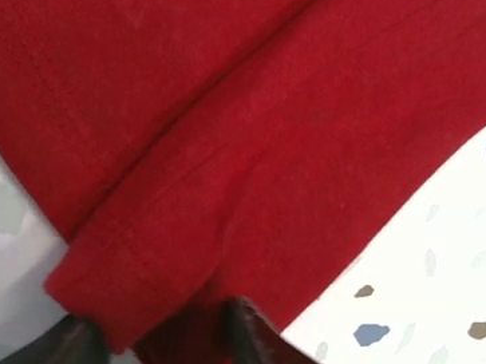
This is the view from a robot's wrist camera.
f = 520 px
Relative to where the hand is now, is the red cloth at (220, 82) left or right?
right

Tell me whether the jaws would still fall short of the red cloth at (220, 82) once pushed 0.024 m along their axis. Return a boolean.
True

